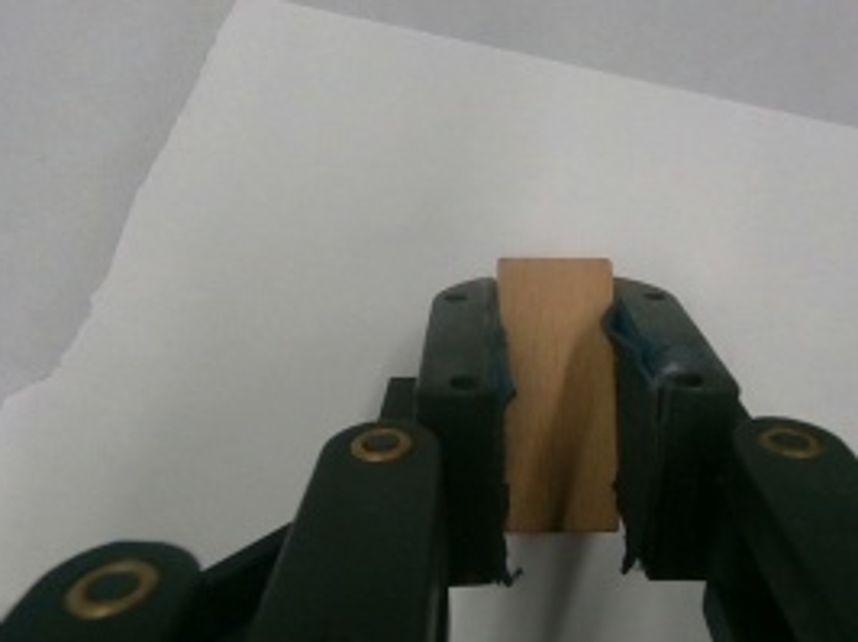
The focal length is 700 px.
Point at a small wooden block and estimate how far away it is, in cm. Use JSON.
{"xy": [553, 288], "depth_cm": 10.0}
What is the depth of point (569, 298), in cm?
10.0
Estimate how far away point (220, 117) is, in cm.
11.7
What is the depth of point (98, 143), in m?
0.115
